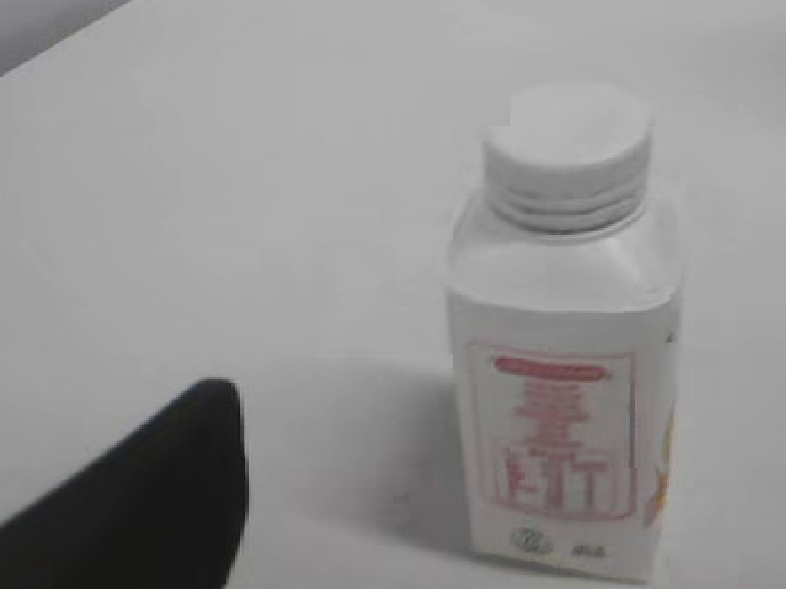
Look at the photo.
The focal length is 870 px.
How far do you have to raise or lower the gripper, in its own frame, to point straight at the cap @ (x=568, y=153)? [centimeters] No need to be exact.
Up: 2 cm
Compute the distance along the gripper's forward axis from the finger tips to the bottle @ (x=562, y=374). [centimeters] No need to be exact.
Around 5 cm
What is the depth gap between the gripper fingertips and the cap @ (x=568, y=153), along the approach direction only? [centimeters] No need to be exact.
Around 6 cm
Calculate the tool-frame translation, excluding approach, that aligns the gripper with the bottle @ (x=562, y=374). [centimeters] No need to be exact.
Right: 1 cm, down: 2 cm
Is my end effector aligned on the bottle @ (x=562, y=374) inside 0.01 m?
No
